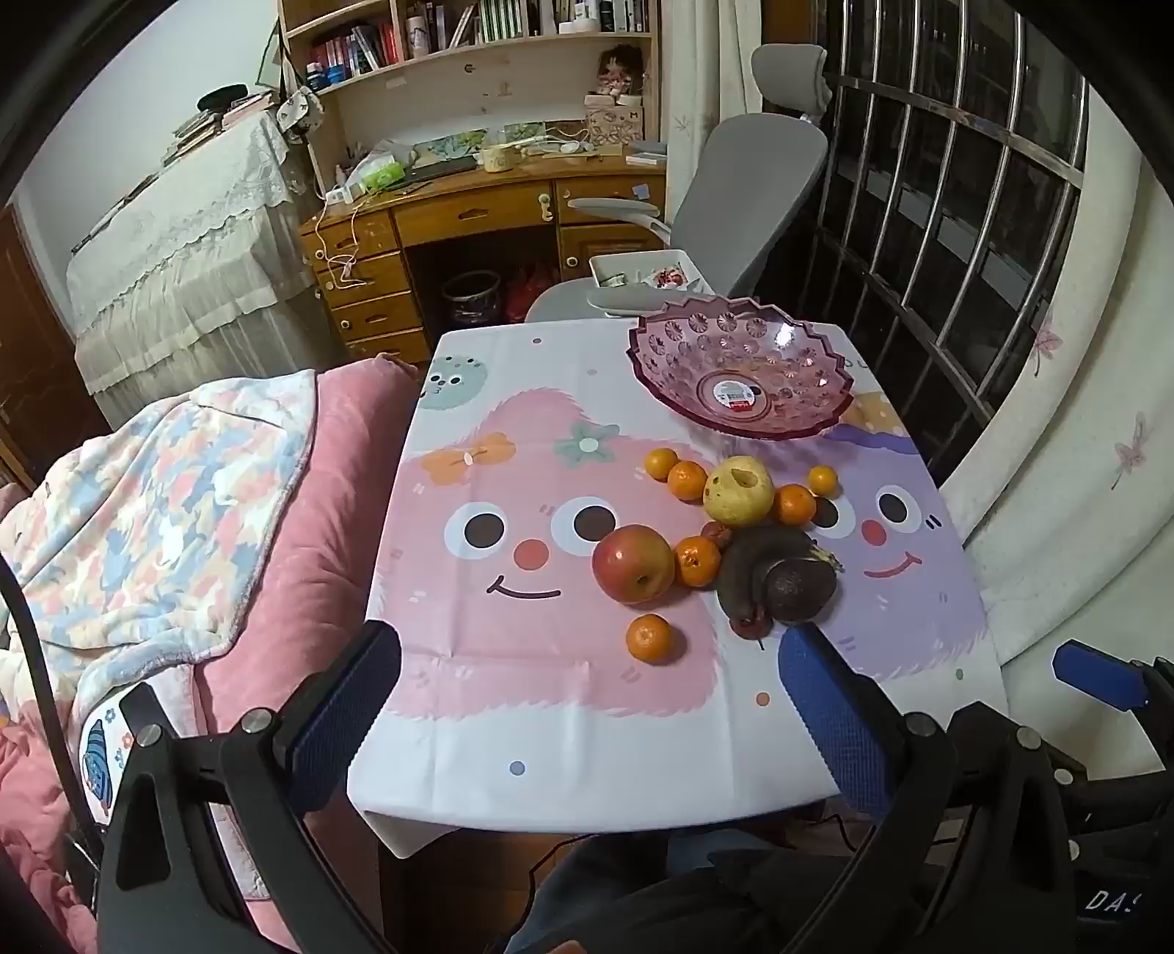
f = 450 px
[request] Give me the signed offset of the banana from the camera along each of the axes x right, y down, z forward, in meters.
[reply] [0.152, 0.060, 0.375]
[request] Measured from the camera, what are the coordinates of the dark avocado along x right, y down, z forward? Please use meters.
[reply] [0.180, 0.077, 0.344]
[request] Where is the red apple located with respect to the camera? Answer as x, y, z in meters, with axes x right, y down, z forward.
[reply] [0.039, 0.052, 0.355]
